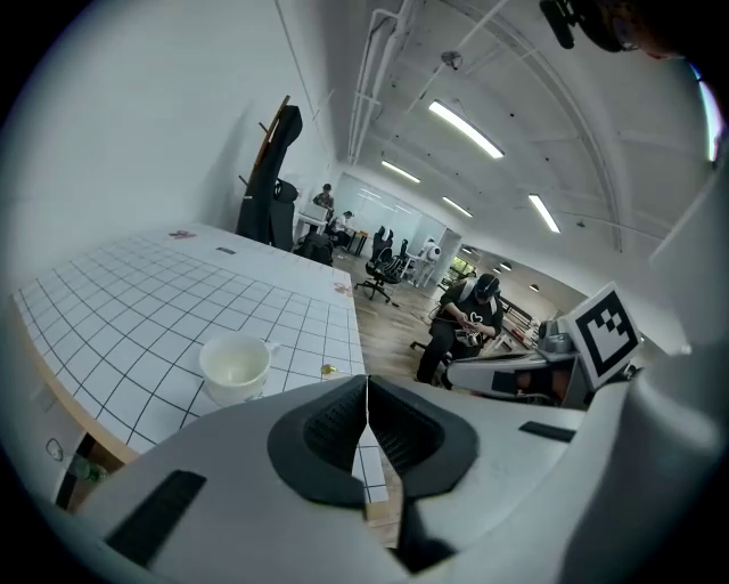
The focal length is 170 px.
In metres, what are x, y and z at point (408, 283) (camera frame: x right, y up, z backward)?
(1.263, 0.157, -4.954)

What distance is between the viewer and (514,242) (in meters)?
3.84

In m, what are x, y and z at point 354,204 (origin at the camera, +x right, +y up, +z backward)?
(-0.308, 2.447, -4.697)

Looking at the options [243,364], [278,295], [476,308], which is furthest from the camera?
[476,308]

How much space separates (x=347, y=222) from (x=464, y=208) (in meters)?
3.58

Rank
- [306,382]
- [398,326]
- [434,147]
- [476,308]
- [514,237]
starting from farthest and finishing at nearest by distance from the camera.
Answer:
[514,237] > [434,147] > [398,326] > [476,308] > [306,382]

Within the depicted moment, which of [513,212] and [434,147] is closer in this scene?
[434,147]

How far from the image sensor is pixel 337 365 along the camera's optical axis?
0.38 metres

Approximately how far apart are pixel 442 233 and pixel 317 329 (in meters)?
5.44

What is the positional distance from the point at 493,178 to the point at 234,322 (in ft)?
17.29

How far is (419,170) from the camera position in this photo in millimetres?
4284

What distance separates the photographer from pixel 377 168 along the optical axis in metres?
4.39

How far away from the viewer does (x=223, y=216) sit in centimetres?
100.7

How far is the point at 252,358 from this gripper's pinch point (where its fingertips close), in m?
0.24

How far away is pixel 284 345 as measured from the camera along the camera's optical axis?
0.36 metres

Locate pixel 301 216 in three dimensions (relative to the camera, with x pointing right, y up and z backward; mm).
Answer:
(-1147, 1301, -2836)

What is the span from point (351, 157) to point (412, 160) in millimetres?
1733

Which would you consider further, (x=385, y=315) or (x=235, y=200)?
(x=385, y=315)

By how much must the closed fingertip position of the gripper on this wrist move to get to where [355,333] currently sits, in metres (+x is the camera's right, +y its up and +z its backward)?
(-0.037, -0.086, -0.410)

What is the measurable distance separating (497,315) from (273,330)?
1.79m

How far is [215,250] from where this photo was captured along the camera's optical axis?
57.4 centimetres

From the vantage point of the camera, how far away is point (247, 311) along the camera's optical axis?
1.285 feet

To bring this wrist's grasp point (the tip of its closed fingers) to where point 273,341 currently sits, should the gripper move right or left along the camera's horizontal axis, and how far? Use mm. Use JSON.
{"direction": "left", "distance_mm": 216}

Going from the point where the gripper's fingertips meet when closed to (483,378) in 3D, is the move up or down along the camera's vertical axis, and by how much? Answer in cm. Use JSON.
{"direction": "down", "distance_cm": 3.0}

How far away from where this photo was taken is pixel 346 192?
4.62 m

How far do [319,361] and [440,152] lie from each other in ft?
16.82

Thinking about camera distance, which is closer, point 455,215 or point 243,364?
point 243,364
